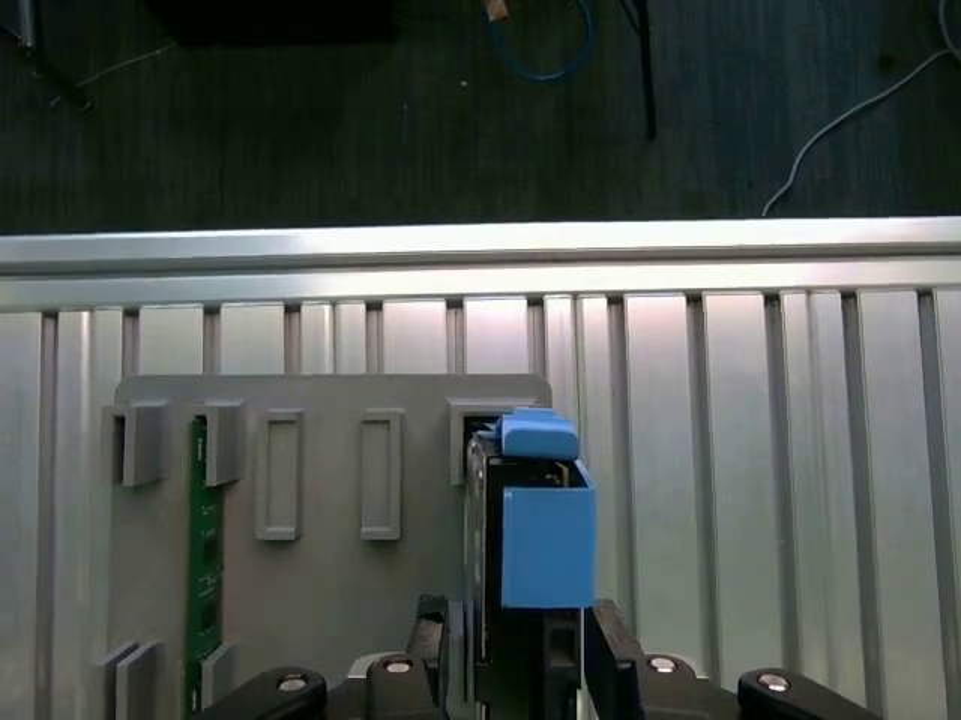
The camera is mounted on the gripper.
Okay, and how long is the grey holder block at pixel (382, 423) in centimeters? 5.9
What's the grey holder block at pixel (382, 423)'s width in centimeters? 1.9
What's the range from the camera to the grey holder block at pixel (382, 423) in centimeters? 27.3
